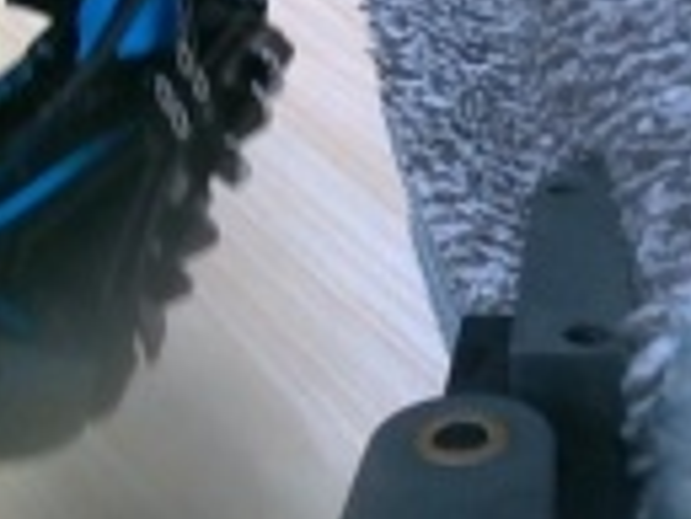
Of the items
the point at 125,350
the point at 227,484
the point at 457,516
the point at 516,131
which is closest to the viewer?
the point at 457,516

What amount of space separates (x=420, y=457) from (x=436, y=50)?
75 millimetres

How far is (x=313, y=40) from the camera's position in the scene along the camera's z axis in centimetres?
38.5

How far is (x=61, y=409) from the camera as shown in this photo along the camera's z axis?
156 mm

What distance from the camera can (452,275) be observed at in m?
0.116

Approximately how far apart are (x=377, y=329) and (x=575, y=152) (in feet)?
0.654

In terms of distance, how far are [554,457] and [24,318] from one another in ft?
0.314

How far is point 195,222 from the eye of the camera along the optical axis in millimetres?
167

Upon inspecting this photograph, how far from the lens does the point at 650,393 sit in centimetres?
8.1

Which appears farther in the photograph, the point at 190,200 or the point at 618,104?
the point at 190,200

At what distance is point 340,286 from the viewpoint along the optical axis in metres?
0.317

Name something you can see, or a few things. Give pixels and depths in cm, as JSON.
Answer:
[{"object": "car", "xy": [56, 173], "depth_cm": 15.4}]

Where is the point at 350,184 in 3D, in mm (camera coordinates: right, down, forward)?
(3, -21, 339)

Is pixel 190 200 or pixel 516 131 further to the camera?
pixel 190 200

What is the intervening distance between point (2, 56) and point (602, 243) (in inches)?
15.06

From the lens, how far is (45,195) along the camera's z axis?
0.153 meters

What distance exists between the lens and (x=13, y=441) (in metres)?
0.160

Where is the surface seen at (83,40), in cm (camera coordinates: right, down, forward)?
(-3.6, -3.2, 17.7)
